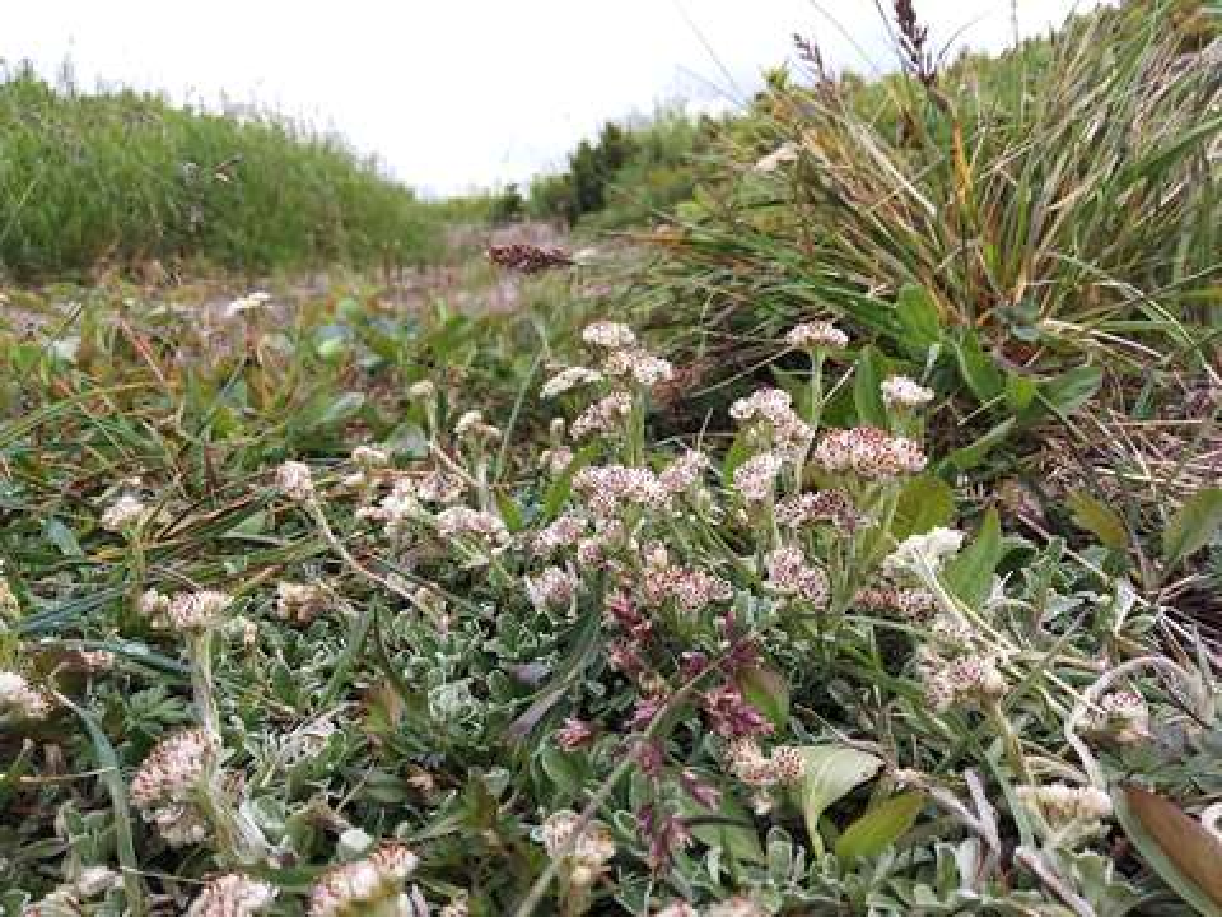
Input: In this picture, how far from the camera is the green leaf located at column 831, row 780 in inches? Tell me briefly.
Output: I'd estimate 12.8 inches.
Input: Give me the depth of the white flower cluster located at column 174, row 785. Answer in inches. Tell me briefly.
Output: 11.7 inches, roughly.
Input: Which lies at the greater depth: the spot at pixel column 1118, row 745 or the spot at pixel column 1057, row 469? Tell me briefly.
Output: I think the spot at pixel column 1057, row 469.
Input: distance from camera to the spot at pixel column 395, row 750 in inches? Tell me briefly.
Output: Looks like 13.8 inches.
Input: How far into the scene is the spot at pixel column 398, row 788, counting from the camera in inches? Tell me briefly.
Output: I'd estimate 13.5 inches.
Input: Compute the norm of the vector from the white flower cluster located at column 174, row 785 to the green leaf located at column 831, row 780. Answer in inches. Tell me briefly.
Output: It comes to 4.9 inches.
